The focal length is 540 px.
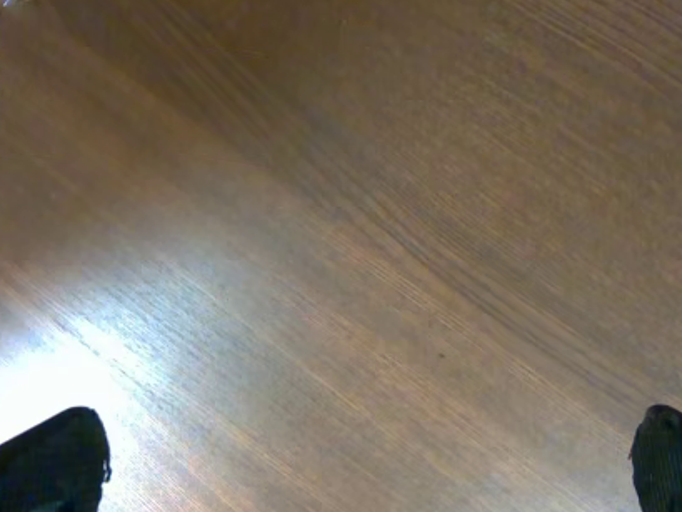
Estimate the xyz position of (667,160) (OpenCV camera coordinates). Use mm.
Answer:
(189, -55, 298)

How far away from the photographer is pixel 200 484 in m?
0.429

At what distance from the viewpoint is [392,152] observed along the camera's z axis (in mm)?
348

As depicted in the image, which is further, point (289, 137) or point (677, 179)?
point (289, 137)

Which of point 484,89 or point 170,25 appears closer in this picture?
point 484,89

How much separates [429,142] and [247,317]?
17.8 centimetres

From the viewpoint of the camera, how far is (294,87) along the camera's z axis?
36.3cm

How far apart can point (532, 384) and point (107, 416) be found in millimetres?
330

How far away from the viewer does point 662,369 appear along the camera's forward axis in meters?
0.312

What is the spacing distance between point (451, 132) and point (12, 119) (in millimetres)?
345

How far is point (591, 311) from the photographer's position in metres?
0.321

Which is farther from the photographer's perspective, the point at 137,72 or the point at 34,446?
the point at 137,72

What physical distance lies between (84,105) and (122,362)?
199 millimetres

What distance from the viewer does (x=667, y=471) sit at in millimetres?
82

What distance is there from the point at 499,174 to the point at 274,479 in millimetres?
272

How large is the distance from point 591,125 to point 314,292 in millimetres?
207

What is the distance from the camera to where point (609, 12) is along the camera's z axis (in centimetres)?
29.8

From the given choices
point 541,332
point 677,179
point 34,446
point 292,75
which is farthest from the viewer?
point 292,75

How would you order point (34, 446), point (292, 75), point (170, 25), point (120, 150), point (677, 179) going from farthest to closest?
point (120, 150) → point (170, 25) → point (292, 75) → point (677, 179) → point (34, 446)

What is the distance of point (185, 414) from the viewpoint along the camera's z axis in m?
0.424

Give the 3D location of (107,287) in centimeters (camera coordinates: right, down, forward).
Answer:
(-17.9, 2.4, 43.1)

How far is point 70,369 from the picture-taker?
453 millimetres

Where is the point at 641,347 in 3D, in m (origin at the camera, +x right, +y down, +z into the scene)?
(0.181, 0.055, 0.315)
